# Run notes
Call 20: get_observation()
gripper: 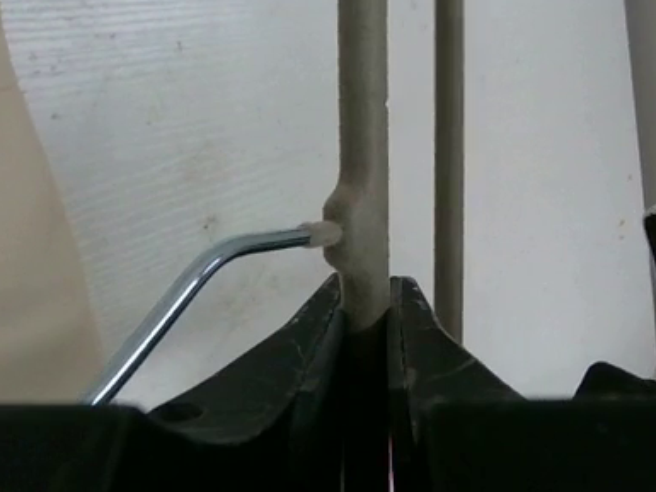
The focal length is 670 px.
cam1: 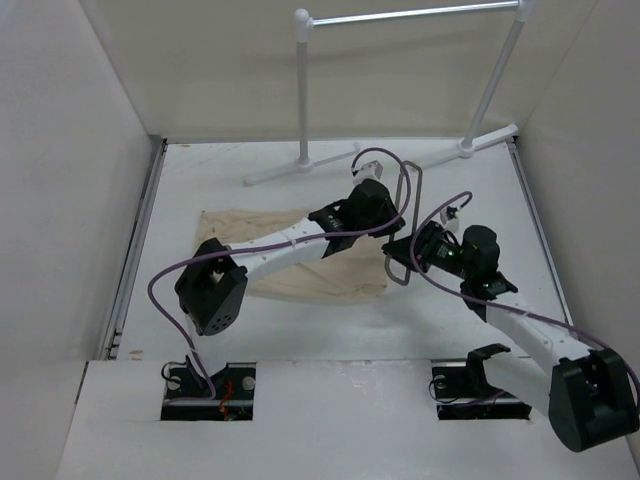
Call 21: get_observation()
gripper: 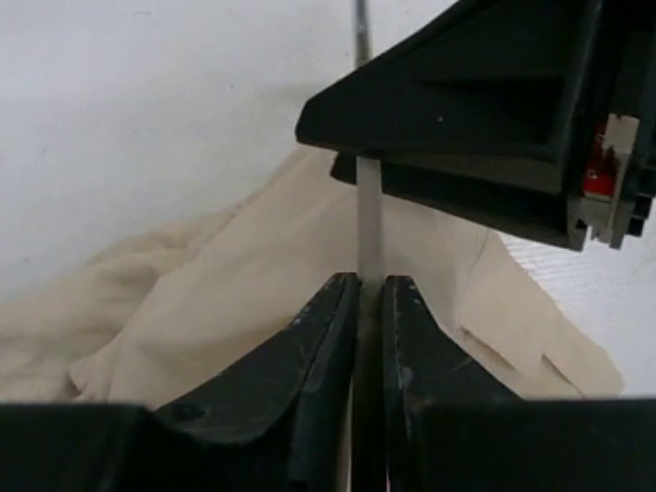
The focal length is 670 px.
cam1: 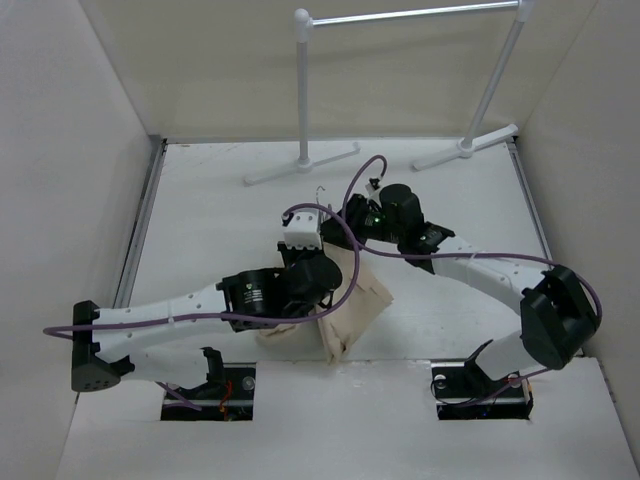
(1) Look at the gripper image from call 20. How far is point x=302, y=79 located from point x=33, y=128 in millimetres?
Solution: They're about 128 mm apart.
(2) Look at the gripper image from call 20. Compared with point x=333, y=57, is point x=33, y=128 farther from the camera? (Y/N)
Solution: N
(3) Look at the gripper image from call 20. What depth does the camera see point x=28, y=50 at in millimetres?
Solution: Roughly 258 mm from the viewpoint.
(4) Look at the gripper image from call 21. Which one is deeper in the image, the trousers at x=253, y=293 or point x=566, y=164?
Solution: The farther one is the trousers at x=253, y=293.
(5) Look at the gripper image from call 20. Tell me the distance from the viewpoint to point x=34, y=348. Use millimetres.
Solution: About 251 mm.
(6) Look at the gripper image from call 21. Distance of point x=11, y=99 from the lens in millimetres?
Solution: It's 431 mm away.
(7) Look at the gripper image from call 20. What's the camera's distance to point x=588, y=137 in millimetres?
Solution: 471 mm or so.
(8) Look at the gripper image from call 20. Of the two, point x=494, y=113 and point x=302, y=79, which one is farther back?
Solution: Point x=494, y=113 is the farther one.
